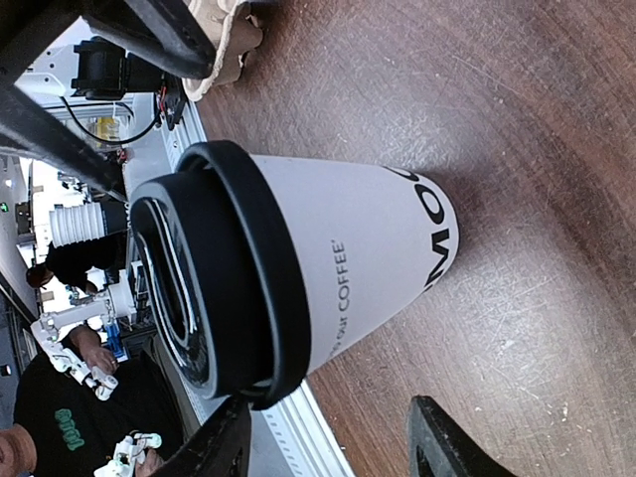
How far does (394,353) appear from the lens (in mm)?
196

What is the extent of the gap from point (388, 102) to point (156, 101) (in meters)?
0.474

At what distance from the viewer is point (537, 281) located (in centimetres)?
12.6

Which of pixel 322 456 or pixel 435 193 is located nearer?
pixel 435 193

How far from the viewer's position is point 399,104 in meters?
0.164

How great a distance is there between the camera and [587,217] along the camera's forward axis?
105mm

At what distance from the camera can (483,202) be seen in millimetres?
140

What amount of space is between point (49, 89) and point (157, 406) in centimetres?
87.7

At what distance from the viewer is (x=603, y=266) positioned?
0.102m

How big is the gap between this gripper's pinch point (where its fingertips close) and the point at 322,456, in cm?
25.0

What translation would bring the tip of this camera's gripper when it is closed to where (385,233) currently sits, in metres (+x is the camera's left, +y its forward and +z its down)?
(-0.018, 0.012, -0.055)

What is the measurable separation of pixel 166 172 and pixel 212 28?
0.276 meters

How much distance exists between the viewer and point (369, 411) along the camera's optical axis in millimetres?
222

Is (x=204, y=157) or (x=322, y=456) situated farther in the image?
(x=322, y=456)

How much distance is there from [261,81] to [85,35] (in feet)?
1.761

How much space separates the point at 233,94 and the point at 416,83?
20.2cm

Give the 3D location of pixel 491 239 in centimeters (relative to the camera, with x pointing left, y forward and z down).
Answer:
(-7.6, 14.0, 0.2)

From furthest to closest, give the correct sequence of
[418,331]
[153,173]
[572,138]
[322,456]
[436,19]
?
[153,173], [322,456], [418,331], [436,19], [572,138]

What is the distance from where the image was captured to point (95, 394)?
0.711 m

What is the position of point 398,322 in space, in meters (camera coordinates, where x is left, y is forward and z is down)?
(-0.044, 0.190, 0.051)

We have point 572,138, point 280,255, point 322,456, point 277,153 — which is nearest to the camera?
point 280,255

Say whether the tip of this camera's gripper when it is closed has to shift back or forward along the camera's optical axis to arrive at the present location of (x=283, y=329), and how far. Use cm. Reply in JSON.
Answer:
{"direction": "back", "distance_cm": 2.0}

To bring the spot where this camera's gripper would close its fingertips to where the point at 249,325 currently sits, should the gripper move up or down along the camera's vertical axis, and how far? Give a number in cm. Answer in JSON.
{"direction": "up", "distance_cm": 3.4}

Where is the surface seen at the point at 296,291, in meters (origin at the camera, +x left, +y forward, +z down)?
(0.006, 0.074, 0.012)

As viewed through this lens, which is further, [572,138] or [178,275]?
[572,138]

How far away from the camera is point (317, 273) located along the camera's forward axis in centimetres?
8.1

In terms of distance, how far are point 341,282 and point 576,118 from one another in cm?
11.2
